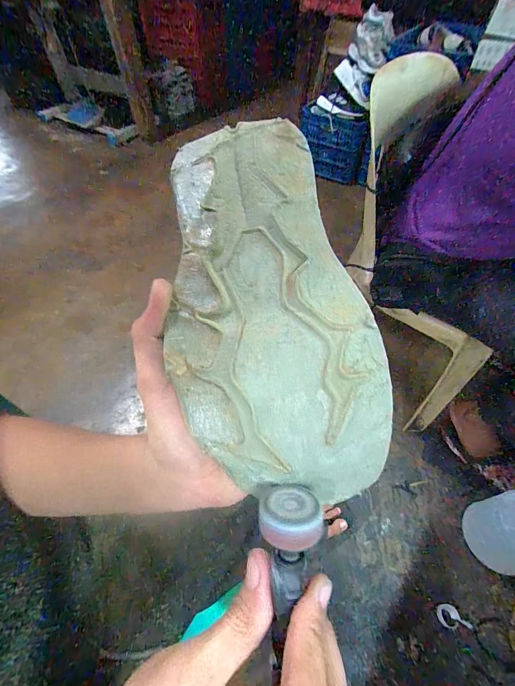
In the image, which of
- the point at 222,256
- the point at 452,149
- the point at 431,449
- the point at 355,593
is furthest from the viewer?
the point at 431,449

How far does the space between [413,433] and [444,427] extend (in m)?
0.09

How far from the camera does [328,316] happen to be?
0.568 feet

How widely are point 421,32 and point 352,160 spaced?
0.54 meters

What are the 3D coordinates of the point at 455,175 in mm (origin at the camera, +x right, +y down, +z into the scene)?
(342, -289, 551)

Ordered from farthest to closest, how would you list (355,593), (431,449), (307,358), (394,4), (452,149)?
(394,4) > (431,449) > (355,593) > (452,149) > (307,358)

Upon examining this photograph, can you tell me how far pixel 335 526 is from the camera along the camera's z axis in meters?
0.80

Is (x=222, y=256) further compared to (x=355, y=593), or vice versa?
(x=355, y=593)

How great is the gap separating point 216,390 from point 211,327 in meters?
0.04

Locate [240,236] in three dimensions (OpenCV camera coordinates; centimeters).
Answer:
(-1.0, -6.5, 19.4)

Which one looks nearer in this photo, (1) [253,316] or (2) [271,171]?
(1) [253,316]

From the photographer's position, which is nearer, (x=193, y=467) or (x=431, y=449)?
(x=193, y=467)

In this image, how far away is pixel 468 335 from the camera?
26.82 inches

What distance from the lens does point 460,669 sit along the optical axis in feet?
2.12

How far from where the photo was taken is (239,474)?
178 millimetres

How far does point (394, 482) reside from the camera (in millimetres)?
884

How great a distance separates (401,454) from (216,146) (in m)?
0.95

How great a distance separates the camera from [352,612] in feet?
2.38

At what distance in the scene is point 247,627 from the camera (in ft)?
0.53

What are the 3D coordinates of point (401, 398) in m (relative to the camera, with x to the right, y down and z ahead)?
(0.396, 0.154, 0.881)

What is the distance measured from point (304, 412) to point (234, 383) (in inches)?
1.59

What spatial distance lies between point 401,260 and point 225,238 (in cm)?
56.8

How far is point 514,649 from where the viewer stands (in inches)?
25.38
